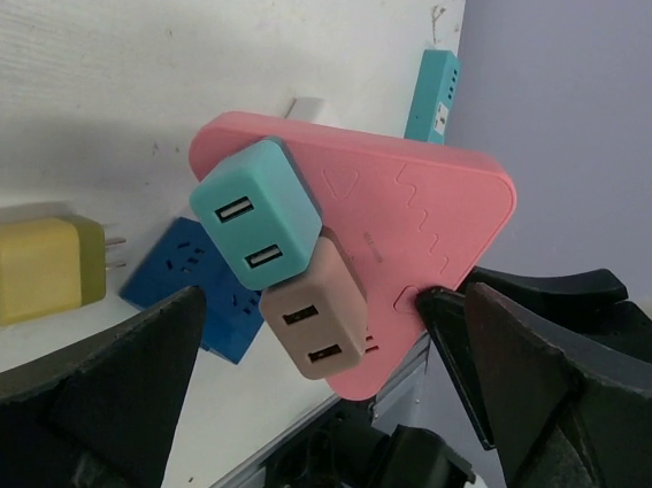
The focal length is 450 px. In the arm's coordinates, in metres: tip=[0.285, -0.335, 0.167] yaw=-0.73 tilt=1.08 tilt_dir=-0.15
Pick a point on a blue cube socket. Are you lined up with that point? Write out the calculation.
Blue cube socket: at (254, 207)
Spot straight below the gripper: (326, 287)
Gap right in the picture ≈ -0.015 m
Gap up in the picture ≈ 0.030 m
Picture right, in the arm's axes = (cos(yaw), sin(yaw)) = (cos(-0.73), sin(-0.73)) = (0.745, -0.667)
Picture up, in the arm's axes = (-sin(yaw), cos(yaw)) = (0.667, 0.745)
Move = gap right × picture right + gap up × picture up = -0.015 × (0.745, -0.667) + 0.030 × (0.667, 0.745) = (0.009, 0.032) m
Goal = tip + move = (0.285, -0.335) + (0.009, 0.032) = (0.294, -0.303) m
Distance to move = √(0.009² + 0.032²) = 0.033 m
Lined up (within 0.02 m)? 0.033 ≥ 0.02, so no
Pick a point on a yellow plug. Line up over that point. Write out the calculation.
Yellow plug: at (45, 264)
Spot straight below the gripper: (326, 287)
Gap right in the picture ≈ -0.031 m
Gap up in the picture ≈ -0.013 m, after correcting for the viewing angle (in raw pixels, the point is above the landing spot)
Picture right, in the arm's axes = (cos(yaw), sin(yaw)) = (cos(-0.73), sin(-0.73)) = (0.745, -0.667)
Picture up, in the arm's axes = (-sin(yaw), cos(yaw)) = (0.667, 0.745)
Move = gap right × picture right + gap up × picture up = -0.031 × (0.745, -0.667) + (-0.013) × (0.667, 0.745) = (-0.032, 0.011) m
Goal = tip + move = (0.285, -0.335) + (-0.032, 0.011) = (0.253, -0.324) m
Distance to move = √((-0.032)² + 0.011²) = 0.034 m
Lined up to begin with (within 0.02 m)? 0.034 ≥ 0.02, so no
